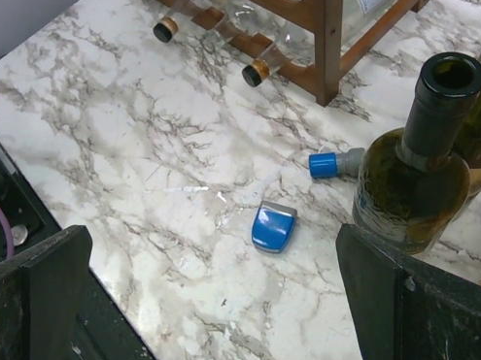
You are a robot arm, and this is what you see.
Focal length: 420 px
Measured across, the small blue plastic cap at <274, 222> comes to 43 mm.
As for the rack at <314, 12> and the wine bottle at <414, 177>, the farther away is the rack.
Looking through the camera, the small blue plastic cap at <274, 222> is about 470 mm away.
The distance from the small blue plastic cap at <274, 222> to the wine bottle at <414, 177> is 223 mm.
